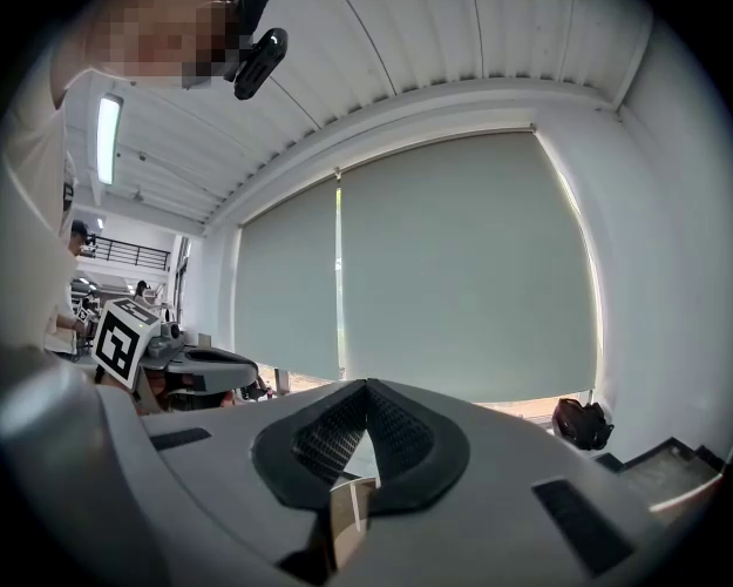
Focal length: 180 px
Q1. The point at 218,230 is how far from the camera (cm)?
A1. Approx. 219.1 cm.

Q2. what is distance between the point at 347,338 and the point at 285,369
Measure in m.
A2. Approx. 0.797 m.

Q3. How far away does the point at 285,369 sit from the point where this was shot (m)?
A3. Approx. 1.554 m.

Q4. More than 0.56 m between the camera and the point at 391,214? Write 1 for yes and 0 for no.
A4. 1

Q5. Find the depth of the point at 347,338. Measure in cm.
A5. Approx. 129.6 cm.

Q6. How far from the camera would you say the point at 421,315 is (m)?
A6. Approx. 1.087 m.

